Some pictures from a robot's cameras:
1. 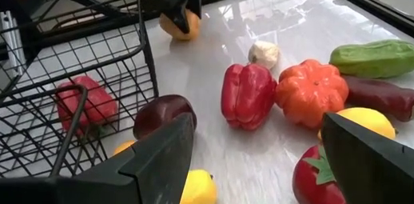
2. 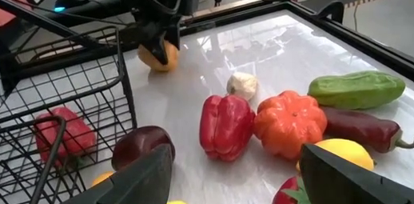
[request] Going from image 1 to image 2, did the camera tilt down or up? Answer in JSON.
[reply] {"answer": "up"}
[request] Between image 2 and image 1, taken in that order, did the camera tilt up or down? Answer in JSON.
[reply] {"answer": "down"}
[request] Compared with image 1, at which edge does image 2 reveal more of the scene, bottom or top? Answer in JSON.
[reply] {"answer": "top"}
